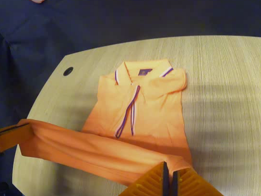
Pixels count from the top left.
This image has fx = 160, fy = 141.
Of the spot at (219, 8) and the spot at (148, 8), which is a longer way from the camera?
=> The spot at (148, 8).
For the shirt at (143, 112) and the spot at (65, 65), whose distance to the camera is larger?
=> The spot at (65, 65).
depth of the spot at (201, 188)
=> 0.084 m.
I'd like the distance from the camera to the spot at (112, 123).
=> 0.365 m.
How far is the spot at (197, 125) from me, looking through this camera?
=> 0.291 m.
